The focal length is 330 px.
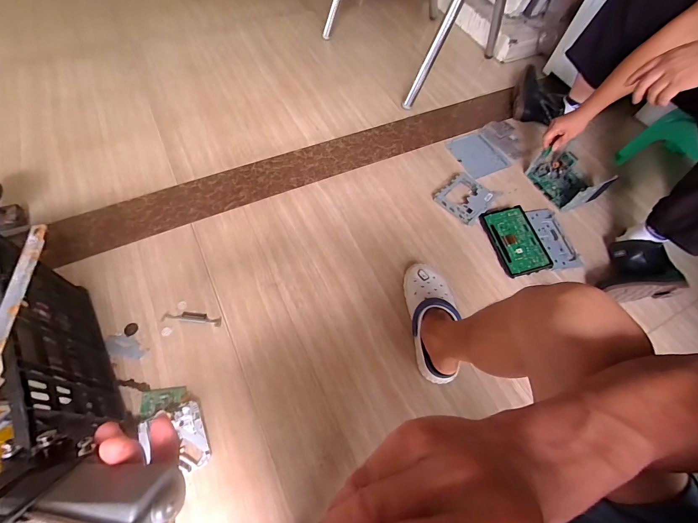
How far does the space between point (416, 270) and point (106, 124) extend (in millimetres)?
1086

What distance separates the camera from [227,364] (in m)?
0.73

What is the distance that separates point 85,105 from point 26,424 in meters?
1.11

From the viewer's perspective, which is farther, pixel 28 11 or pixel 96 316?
pixel 28 11

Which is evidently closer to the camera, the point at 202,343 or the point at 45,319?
the point at 45,319

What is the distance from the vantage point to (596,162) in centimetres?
114.2

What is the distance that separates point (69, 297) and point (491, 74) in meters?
1.58

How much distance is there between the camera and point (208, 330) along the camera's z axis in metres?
0.76

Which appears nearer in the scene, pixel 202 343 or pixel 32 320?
pixel 32 320

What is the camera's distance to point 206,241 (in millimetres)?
884

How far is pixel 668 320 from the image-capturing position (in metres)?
0.89

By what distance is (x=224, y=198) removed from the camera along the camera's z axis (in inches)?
37.85

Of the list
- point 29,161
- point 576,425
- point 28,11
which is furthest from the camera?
point 28,11

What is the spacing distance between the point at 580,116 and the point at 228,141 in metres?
1.01

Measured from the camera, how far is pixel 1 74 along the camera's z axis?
1171 millimetres

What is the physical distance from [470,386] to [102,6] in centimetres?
199.3

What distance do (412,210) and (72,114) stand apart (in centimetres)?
114.7

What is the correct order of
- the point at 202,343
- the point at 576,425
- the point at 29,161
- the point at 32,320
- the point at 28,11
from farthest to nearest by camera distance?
the point at 28,11 → the point at 29,161 → the point at 202,343 → the point at 32,320 → the point at 576,425

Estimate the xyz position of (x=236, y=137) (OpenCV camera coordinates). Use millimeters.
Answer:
(-366, -404, 1079)

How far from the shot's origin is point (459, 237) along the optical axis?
37.42 inches

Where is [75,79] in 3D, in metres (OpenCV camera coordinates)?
(-0.964, -0.645, 1.170)

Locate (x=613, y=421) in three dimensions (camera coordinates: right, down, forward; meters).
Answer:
(0.165, 0.100, 0.207)

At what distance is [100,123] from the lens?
3.516ft
